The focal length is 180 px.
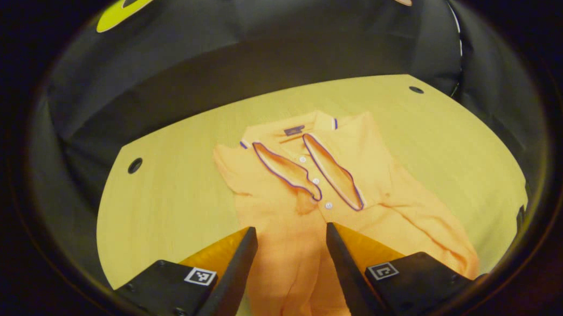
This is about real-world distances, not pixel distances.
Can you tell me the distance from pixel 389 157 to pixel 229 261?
0.254 m

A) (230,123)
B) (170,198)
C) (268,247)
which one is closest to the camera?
(268,247)

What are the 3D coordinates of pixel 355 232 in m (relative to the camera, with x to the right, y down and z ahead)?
(0.059, 0.069, 0.118)

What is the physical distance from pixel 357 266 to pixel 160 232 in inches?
11.20

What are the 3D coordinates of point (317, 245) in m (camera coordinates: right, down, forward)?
(0.039, 0.110, 0.165)

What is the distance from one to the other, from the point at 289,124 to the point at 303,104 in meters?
0.104

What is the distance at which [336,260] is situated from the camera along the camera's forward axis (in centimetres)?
10.0

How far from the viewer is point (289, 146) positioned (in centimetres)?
29.8

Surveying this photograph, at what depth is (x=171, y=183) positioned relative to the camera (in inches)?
11.19

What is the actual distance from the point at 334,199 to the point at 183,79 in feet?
1.572

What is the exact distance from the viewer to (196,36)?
0.286 meters

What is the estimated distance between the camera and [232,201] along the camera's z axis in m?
0.237

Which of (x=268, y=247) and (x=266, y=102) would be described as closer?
(x=268, y=247)

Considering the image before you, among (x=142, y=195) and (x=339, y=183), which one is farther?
(x=142, y=195)

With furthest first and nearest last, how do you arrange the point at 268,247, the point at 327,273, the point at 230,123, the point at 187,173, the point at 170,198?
the point at 230,123
the point at 187,173
the point at 170,198
the point at 268,247
the point at 327,273

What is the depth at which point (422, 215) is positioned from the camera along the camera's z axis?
153 mm

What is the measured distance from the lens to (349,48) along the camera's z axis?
0.399m

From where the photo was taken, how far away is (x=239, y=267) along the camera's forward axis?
0.267 ft

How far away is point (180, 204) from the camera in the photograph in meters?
0.244

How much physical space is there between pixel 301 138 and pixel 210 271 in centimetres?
27.5

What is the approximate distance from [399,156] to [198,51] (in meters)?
0.516

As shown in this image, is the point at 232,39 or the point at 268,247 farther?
the point at 232,39

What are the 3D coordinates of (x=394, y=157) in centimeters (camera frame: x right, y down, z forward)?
(18.8, 0.0, 24.4)
